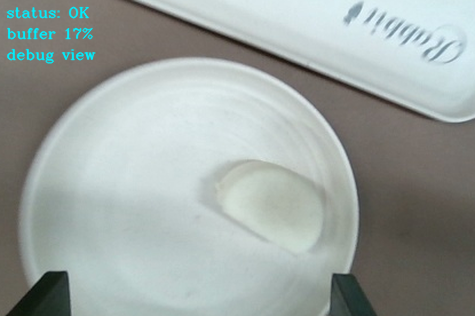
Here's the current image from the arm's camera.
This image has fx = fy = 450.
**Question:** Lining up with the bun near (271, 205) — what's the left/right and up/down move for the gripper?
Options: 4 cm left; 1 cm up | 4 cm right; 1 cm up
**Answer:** 4 cm right; 1 cm up

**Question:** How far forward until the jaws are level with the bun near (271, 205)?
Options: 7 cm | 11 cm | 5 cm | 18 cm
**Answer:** 11 cm

